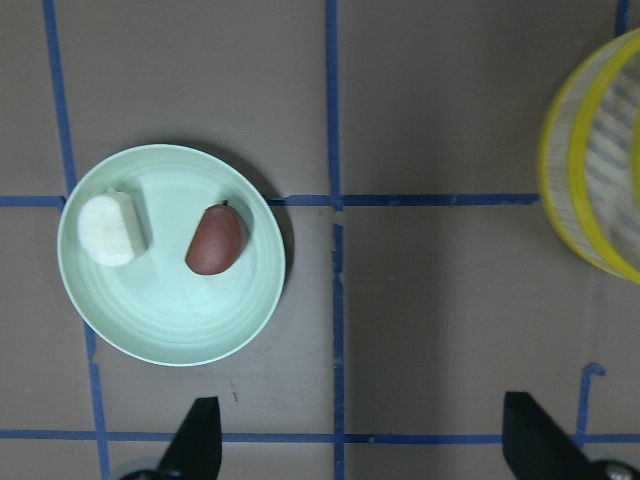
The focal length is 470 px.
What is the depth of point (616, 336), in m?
0.454
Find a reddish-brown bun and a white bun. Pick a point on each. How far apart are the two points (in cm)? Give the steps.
Reddish-brown bun: pixel (216, 241), depth ≈ 39.5 cm
White bun: pixel (112, 228), depth ≈ 40.4 cm
Gap across the image ≈ 9.3 cm
Depth gap = 40.4 − 39.5 = 0.9 cm
Distance = √(gap across the image² + depth gap²) = √(9.3² + 0.9²) = 9.3 cm
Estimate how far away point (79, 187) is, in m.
0.406
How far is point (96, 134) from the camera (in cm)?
42.1
